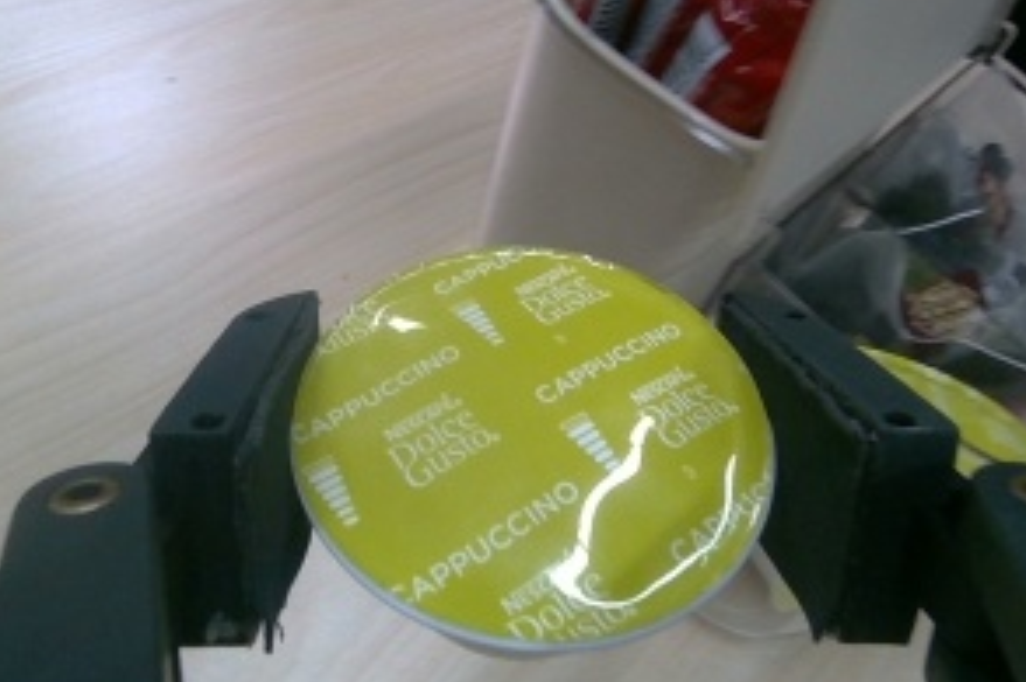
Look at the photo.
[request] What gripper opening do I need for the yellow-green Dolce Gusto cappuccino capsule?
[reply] Approx. 0.052m.
